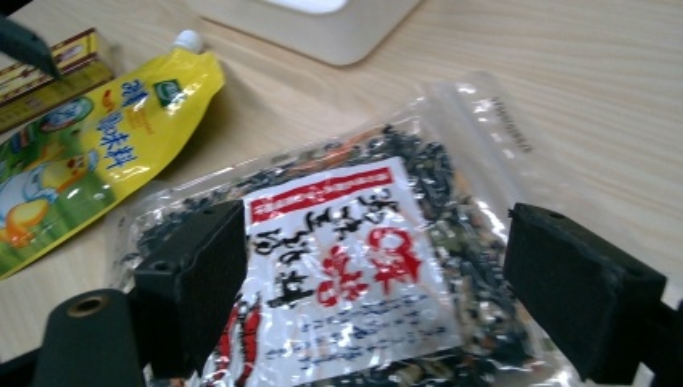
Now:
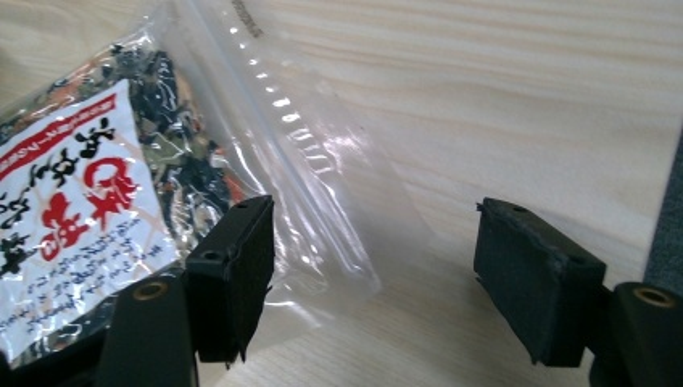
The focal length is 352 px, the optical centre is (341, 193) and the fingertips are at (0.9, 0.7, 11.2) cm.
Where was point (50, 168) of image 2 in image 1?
[330, 220]
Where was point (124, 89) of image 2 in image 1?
[399, 166]
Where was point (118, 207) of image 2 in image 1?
[404, 278]
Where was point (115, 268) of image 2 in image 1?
[398, 336]
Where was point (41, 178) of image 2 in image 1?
[319, 226]
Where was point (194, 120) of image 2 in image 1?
[479, 216]
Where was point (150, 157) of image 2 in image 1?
[433, 238]
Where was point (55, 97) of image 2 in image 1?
[328, 155]
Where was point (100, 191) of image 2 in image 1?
[385, 257]
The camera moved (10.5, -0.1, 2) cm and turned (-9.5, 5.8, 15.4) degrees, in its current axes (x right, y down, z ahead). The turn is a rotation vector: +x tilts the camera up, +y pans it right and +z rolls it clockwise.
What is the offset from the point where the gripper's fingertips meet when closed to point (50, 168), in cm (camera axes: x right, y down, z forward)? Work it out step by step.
Match in image 1: (330, 220)
Lens distortion: small
With the camera's turn undone = (330, 220) rotated by (9.5, -5.8, -15.4) degrees = (294, 169)
Shift in x = 294 - 50 = 244 px
Pixels from centre = 294 - 341 = -47 px
Depth = (focal length * move right - pixels from centre * move ahead) / shift = (352 * 10.5 - (-47) * 2) / 244 = (3696 - (-94)) / 244 = 3790 / 244 = 15.5 cm
Right of the camera ≈ -13.0 cm
Down from the camera ≈ -1.1 cm
Offset = (right, down, depth) - fingertips = (-13.0, -1.1, 15.5) - (0.9, 0.7, 11.2) = (-13.9, -1.8, 4.3) cm
Would the fingertips close on that exact spot? no
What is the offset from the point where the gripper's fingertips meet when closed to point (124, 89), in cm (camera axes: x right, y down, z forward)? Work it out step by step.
Match in image 1: (399, 166)
Lens distortion: small
With the camera's turn undone = (399, 166) rotated by (9.5, -5.8, -15.4) degrees = (347, 97)
Shift in x = 347 - 124 = 223 px
Pixels from centre = 347 - 341 = 6 px
Depth = (focal length * move right - pixels from centre * move ahead) / shift = (352 * 10.5 - 6 * 2) / 223 = (3696 - 12) / 223 = 3684 / 223 = 16.5 cm
Right of the camera = (x - centre x) * depth / focal length = (124 - 341) * 16.5 / 352 = -10.2 cm
Down from the camera = (y - centre y) * depth / focal length = (89 - 193) * 16.5 / 352 = -4.9 cm
Offset = (right, down, depth) - fingertips = (-10.2, -4.9, 16.5) - (0.9, 0.7, 11.2) = (-11.1, -5.6, 5.3) cm
Would the fingertips close on that exact spot? no
